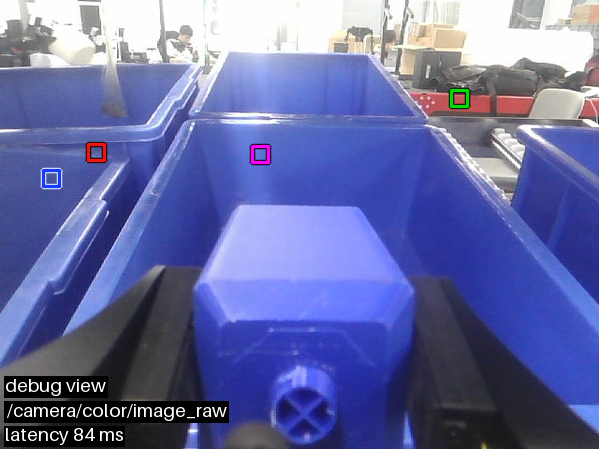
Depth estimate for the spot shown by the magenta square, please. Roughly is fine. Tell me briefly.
645 mm, roughly.
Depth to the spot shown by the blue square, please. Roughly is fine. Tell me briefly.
Roughly 527 mm from the viewpoint.
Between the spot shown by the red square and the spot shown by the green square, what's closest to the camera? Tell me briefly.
The spot shown by the red square is closest.
